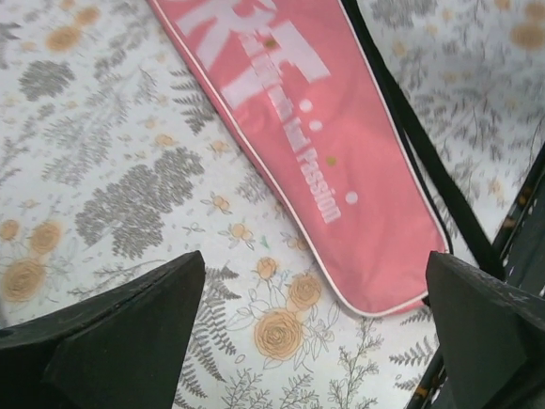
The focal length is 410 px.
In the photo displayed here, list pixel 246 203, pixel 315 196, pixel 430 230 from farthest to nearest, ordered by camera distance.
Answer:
pixel 246 203 → pixel 315 196 → pixel 430 230

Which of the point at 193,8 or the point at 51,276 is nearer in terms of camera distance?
the point at 51,276

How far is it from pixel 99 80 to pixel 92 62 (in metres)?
0.029

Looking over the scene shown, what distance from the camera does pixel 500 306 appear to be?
0.087m

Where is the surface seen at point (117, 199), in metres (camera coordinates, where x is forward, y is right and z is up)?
(0.404, -0.146, 0.004)

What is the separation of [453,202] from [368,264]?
10.8cm

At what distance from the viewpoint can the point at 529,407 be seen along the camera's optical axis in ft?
0.232

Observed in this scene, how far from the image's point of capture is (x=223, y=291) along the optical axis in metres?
0.352

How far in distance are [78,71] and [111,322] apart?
463mm

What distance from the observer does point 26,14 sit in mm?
529

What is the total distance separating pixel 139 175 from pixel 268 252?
15.3 cm

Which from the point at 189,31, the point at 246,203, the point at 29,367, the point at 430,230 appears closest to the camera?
the point at 29,367

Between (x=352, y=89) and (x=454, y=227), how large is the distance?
15.7 centimetres

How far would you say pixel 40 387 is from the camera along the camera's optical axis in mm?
68

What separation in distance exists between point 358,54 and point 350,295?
0.238 m

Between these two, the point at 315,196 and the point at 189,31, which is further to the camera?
the point at 189,31

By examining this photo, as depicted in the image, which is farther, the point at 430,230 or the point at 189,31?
the point at 189,31

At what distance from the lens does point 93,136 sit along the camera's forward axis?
0.439m

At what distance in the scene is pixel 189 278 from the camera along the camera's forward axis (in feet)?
0.460

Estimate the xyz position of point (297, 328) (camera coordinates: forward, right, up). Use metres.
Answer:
(0.329, 0.021, -0.102)

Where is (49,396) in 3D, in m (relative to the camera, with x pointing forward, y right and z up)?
(0.070, -0.037, -0.032)

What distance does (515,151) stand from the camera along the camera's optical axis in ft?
1.184

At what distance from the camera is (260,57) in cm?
40.7
